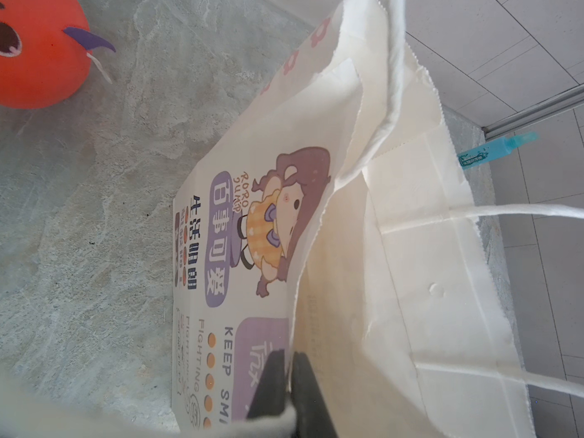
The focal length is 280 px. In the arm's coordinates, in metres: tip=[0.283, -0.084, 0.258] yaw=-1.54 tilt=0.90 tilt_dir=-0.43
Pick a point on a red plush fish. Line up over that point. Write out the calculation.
Red plush fish: pixel (13, 24)
Going straight down, the gripper lands at: (232, 346)
Error right in the image ~ -0.150 m
Error up in the image ~ 0.211 m
Image right, in the arm's axes = (cos(yaw), sin(yaw)) = (cos(-1.54), sin(-1.54)) = (0.031, -1.000)
Image up, in the arm's axes = (-sin(yaw), cos(yaw)) = (1.000, 0.031)
Move = error right * image right + error up * image up = -0.150 * (0.031, -1.000) + 0.211 * (1.000, 0.031) = (0.206, 0.157) m
Goal = tip + move = (0.283, -0.084) + (0.206, 0.157) = (0.489, 0.073) m
Distance to move = sqrt(0.206**2 + 0.157**2) = 0.259 m
Already lined up (within 0.02 m)? 0.259 >= 0.02, so no
